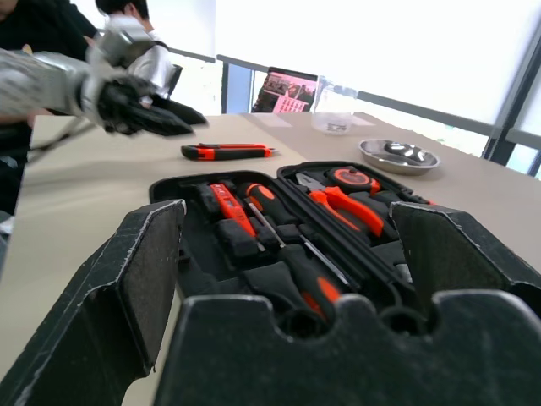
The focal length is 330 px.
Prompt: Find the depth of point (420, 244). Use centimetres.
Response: 8.6 centimetres

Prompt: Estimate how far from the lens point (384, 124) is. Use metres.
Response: 0.856 metres

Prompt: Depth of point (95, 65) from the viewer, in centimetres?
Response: 37.3 centimetres

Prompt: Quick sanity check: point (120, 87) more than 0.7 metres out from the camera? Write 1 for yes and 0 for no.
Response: 0

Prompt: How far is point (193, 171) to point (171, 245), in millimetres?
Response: 378 millimetres

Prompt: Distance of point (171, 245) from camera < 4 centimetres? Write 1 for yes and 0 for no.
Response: 0

